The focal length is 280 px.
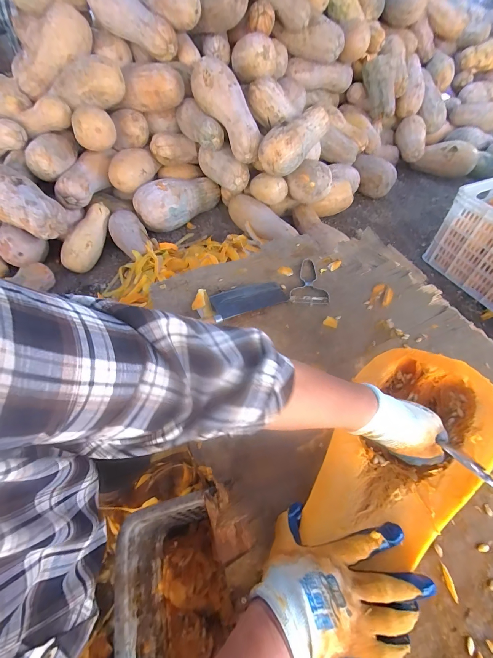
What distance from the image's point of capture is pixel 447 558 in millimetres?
374

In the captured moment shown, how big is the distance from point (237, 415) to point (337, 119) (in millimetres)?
1758

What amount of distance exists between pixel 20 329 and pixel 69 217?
1247 mm

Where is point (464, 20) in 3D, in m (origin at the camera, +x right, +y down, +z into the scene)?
(1.375, -1.941, 1.790)

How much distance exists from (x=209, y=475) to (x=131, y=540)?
146 mm

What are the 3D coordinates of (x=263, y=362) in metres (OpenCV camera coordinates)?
(0.016, 0.031, 0.262)

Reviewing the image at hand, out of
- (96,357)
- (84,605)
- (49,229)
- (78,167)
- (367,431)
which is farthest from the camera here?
(78,167)

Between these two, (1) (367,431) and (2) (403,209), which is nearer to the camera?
(1) (367,431)

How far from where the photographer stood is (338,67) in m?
1.544

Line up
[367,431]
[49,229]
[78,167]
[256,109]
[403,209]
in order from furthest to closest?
1. [403,209]
2. [256,109]
3. [78,167]
4. [49,229]
5. [367,431]

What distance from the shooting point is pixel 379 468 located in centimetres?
37.6

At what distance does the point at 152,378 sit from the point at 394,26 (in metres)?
2.858

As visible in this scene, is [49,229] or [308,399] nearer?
[308,399]

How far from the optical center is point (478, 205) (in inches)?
38.19

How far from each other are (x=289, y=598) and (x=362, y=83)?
7.497 ft

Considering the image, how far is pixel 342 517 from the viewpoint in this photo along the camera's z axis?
34.5 cm

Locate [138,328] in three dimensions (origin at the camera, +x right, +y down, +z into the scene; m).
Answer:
(-0.079, 0.000, 0.206)

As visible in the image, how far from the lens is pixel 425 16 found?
1828mm

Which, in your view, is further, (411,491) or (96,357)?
(411,491)

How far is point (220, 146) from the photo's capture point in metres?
1.190

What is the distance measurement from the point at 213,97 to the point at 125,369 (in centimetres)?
128.1

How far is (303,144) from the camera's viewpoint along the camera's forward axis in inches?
43.13

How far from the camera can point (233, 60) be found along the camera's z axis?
1268 millimetres
